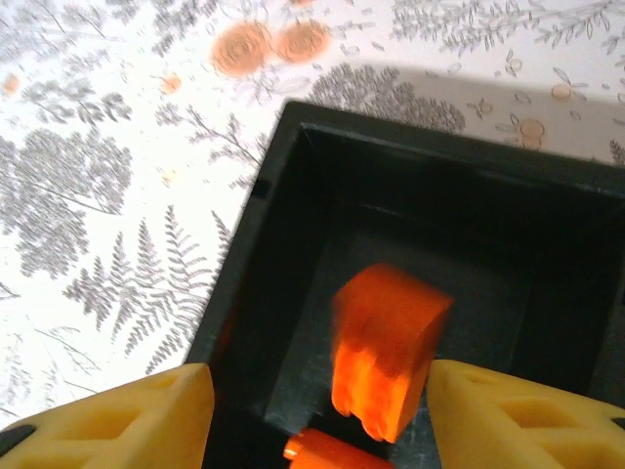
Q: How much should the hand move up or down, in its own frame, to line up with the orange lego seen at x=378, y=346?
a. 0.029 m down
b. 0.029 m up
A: a
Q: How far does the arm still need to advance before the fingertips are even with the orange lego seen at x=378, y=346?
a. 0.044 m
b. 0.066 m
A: a
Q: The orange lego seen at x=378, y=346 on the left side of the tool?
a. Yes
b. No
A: b
